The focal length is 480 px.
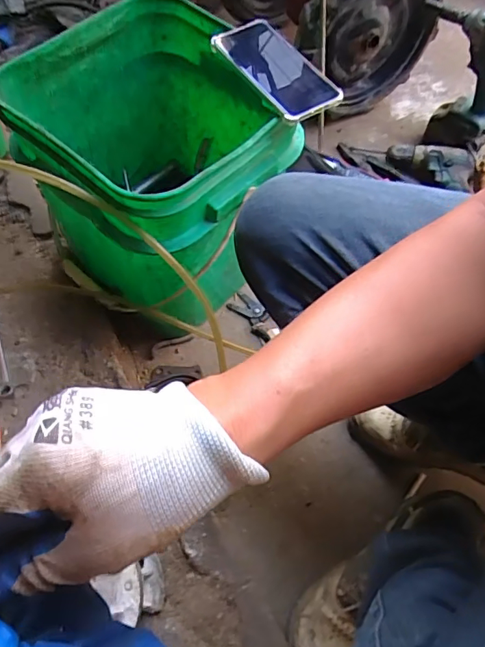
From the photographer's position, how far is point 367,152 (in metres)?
1.003

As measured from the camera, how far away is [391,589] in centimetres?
44.6

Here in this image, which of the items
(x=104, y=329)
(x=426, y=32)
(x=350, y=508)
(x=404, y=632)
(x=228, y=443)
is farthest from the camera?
(x=426, y=32)

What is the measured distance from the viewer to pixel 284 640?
549mm

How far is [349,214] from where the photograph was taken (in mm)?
443

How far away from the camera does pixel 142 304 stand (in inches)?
27.84

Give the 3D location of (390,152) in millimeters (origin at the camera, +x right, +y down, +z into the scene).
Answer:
(285, -327, 974)

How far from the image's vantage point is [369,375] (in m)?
0.263

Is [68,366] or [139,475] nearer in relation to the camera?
[139,475]

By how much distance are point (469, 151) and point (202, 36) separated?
557 millimetres

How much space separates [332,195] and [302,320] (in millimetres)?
203

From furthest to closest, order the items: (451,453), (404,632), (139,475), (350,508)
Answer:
(350,508)
(451,453)
(404,632)
(139,475)

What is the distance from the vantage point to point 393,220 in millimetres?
441

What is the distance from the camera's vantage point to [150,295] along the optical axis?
2.219ft

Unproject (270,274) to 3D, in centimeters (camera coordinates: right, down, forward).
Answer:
(2.5, -4.5, 45.7)

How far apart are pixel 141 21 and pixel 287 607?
80.9 centimetres

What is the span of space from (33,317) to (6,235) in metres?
0.179

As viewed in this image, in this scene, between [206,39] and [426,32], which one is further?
[426,32]

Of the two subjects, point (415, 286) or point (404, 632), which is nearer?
point (415, 286)

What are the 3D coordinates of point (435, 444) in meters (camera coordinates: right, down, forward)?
(0.223, 0.142, 0.567)

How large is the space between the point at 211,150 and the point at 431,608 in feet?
2.276

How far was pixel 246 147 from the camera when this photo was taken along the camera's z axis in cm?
54.2

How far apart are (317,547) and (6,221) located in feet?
2.370
